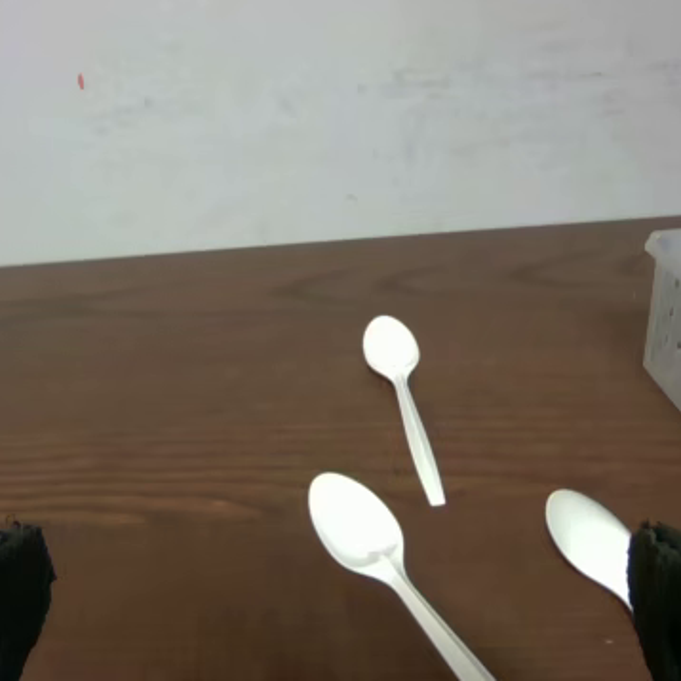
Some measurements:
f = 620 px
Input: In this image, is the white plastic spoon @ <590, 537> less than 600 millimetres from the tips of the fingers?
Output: Yes
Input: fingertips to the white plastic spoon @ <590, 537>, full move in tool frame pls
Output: 122 millimetres to the right, 137 millimetres down, 147 millimetres forward
